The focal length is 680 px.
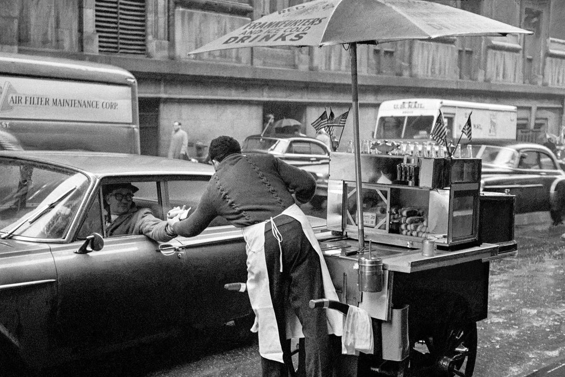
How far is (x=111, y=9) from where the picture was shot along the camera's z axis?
1800cm

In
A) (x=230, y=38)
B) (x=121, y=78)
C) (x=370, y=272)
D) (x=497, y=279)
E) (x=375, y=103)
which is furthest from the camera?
(x=375, y=103)

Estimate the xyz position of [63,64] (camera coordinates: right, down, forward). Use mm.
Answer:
(-3610, -2048, 11195)

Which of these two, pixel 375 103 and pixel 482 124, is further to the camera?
pixel 375 103

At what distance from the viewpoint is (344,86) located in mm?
23516

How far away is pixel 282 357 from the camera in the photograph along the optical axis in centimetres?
381

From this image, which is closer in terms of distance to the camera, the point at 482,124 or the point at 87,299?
the point at 87,299

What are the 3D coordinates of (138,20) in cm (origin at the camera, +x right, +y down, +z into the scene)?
(-394, -459, 1852)

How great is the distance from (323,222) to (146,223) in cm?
186

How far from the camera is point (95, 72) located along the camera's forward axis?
11664 millimetres

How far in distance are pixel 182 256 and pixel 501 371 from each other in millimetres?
2586

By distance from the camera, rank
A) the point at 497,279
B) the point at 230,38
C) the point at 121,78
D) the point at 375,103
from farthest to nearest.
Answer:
the point at 375,103, the point at 121,78, the point at 497,279, the point at 230,38

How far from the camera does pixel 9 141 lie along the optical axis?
1030 cm

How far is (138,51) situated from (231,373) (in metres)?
14.9

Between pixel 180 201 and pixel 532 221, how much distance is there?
1079 centimetres

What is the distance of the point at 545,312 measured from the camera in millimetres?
6852

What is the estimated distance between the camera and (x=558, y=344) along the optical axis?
587cm

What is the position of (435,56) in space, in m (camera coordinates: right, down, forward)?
(6.12, -5.27, 27.16)

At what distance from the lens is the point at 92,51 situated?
1723 cm

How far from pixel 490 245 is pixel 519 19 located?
2864 centimetres

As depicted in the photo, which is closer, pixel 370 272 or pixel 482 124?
pixel 370 272

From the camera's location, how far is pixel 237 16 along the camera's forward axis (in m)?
20.5

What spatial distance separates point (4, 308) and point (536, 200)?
448 inches
